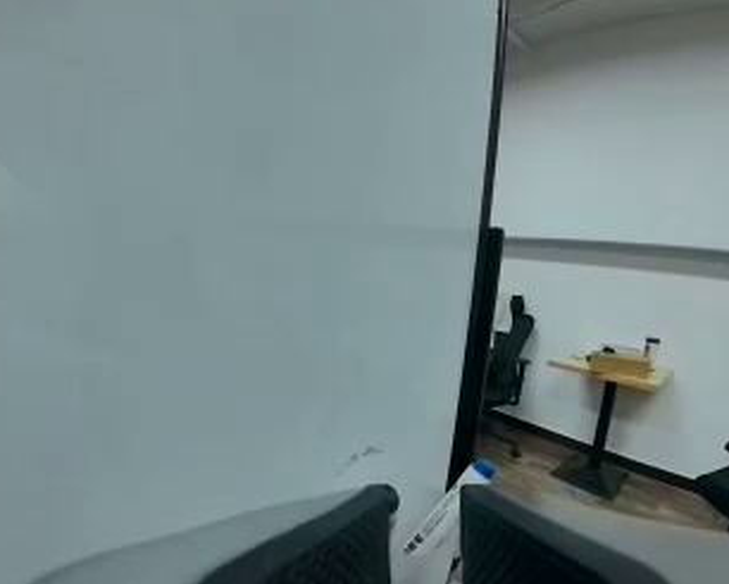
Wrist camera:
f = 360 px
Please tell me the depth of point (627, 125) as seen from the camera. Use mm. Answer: 1916 millimeters
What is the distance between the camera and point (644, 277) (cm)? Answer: 188.9 centimeters
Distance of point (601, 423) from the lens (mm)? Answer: 1900 millimeters
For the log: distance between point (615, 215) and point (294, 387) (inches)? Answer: 101.1 inches
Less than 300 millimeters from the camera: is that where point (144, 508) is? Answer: yes
